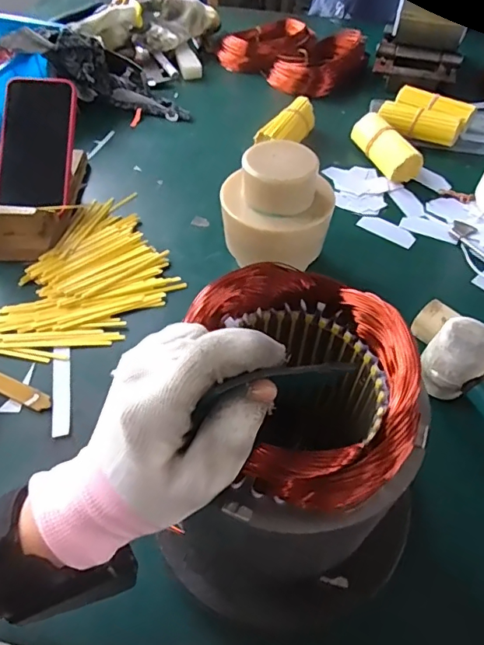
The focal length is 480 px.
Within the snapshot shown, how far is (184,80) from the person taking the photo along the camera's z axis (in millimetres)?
823

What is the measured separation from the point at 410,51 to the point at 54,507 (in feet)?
2.834

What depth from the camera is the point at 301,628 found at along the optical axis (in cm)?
32.2

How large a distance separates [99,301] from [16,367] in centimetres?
10.0

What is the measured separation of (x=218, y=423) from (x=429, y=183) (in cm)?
55.1

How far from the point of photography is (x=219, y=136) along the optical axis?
0.702m

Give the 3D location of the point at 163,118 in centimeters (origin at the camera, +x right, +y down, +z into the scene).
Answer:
(-11.9, -31.1, 73.6)

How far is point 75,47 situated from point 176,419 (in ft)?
2.272

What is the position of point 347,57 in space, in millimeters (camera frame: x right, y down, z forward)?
(176, -442, 806)

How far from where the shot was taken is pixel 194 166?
2.149 feet

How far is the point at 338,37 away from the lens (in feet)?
2.771

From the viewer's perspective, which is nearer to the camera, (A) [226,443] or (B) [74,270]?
(A) [226,443]

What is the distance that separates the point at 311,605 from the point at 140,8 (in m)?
0.889

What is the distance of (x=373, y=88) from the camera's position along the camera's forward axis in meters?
0.804

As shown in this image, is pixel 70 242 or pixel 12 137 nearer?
pixel 70 242

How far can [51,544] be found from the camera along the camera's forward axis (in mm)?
223

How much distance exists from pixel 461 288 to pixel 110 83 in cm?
60.1

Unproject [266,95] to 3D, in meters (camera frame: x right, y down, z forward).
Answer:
(0.041, -0.379, 0.807)

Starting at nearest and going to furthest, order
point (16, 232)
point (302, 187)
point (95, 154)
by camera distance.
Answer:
point (302, 187), point (16, 232), point (95, 154)

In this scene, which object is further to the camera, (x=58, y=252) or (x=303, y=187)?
(x=58, y=252)

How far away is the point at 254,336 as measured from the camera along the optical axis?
194mm

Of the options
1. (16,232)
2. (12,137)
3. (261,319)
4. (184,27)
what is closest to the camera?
(261,319)

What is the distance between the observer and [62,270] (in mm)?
509
